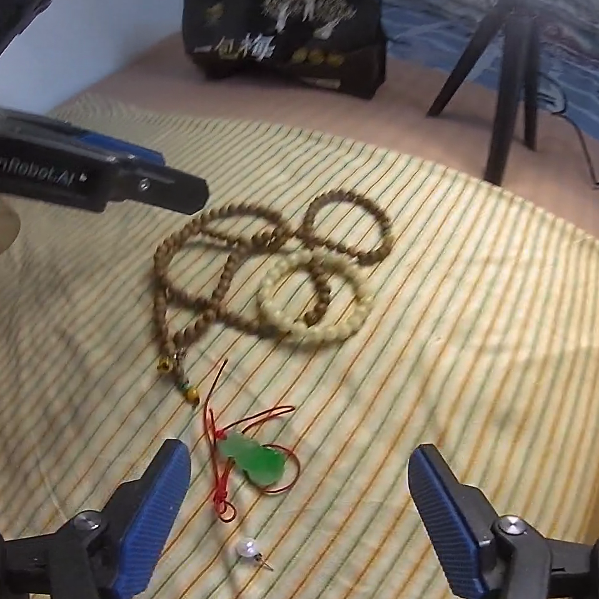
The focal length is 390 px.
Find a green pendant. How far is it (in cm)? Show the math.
Pixel: (262, 466)
Opposite edges: (218, 444), (282, 475)
Size in pixels = √((282 − 218)² + (475 − 444)²) = 71 px
Physical size ≈ 3.1 cm
Depth = focal length × physical size / size in pixels = 390 × 3.1 / 71 = 17.0 cm
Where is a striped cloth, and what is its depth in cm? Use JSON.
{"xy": [9, 415], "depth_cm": 17.9}
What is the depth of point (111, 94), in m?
0.390
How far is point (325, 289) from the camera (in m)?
0.204
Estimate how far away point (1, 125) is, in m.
0.077
